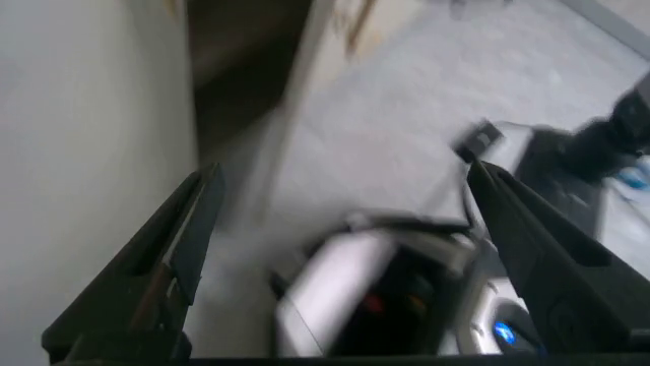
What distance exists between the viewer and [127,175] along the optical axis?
440mm

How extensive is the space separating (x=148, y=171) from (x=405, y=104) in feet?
2.935

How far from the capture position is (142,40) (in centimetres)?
31.1

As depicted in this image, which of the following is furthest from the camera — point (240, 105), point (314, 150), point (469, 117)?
point (469, 117)

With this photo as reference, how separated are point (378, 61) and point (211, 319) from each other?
0.977m

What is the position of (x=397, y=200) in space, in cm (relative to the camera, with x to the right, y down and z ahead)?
(21.6, 4.4, 98.6)

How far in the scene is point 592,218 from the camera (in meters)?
0.456

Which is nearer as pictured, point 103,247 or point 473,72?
point 103,247

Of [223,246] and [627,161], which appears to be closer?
[627,161]

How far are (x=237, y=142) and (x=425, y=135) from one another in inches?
26.28

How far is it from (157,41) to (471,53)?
1.379 m

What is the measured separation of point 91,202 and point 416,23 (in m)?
1.320

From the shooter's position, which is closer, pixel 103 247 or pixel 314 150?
pixel 103 247

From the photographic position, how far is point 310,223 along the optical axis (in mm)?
875

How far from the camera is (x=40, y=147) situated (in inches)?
11.72

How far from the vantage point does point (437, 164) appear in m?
1.086

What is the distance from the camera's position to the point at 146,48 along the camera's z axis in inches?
12.67

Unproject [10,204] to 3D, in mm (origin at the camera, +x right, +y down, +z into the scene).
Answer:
(-302, 18, 313)

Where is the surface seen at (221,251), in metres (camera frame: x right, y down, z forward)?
(-0.239, 0.152, 0.768)

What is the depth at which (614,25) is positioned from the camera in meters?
1.867

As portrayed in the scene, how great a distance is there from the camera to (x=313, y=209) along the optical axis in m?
0.895

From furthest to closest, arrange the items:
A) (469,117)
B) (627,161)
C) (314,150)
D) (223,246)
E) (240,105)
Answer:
(469,117) > (314,150) > (223,246) > (240,105) > (627,161)

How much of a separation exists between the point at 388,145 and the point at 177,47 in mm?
789
